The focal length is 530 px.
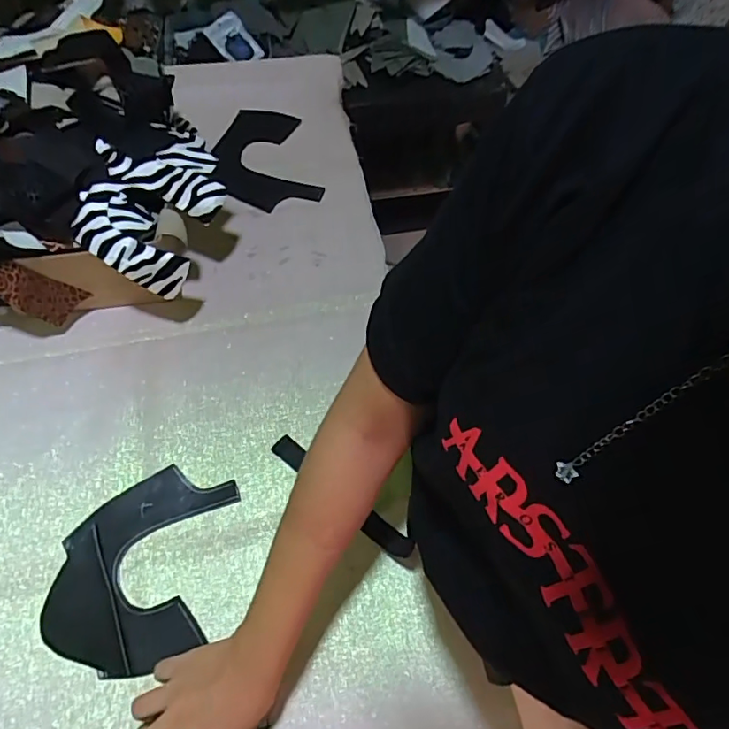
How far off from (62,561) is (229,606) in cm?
17.5

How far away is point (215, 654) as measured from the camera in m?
0.440

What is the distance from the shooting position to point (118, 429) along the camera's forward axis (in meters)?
0.594

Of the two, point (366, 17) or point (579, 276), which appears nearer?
point (579, 276)

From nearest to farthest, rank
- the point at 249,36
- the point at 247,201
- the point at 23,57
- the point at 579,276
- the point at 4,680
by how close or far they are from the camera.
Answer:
the point at 579,276 < the point at 4,680 < the point at 23,57 < the point at 247,201 < the point at 249,36

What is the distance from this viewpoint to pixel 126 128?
1.941ft

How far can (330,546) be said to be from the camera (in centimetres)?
39.8

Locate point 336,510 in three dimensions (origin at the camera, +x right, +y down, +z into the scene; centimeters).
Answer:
(-2.1, 10.9, 39.2)

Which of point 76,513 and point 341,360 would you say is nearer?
point 76,513

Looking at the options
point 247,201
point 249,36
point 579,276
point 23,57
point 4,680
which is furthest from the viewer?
point 249,36

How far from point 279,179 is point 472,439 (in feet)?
2.065

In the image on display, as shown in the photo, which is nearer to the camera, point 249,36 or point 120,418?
point 120,418

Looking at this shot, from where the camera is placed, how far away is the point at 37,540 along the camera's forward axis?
536 millimetres

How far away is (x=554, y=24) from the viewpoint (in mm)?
1139

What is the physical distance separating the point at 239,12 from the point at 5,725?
1109mm

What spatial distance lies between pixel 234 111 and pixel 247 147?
89mm

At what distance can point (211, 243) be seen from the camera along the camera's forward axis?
71.2cm

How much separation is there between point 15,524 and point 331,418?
1.276 feet

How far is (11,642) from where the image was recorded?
493 millimetres

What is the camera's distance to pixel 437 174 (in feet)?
4.619

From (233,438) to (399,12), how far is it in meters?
0.981

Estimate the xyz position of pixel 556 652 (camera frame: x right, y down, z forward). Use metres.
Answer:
(0.089, 0.135, 0.246)

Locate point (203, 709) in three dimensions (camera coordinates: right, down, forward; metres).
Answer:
(-0.126, 0.271, 0.414)
